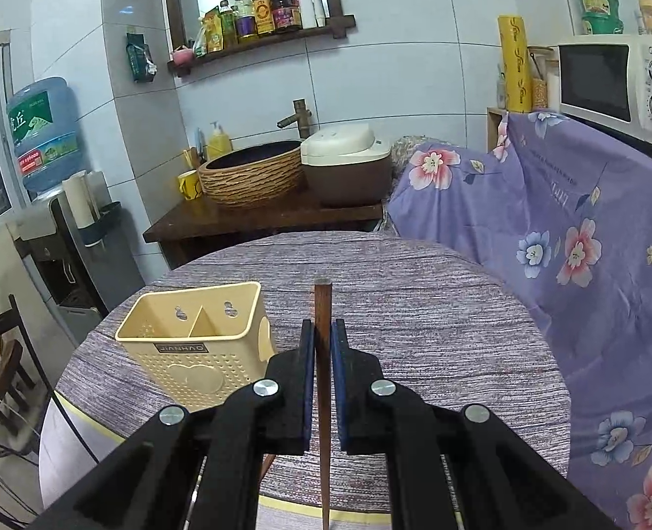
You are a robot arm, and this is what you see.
depth at the spot at (397, 344)	379 millimetres.
camera depth of the spot at (256, 25)	835 millimetres.
closer to camera (the spot at (505, 126) vs the spot at (176, 132))	The spot at (505, 126).
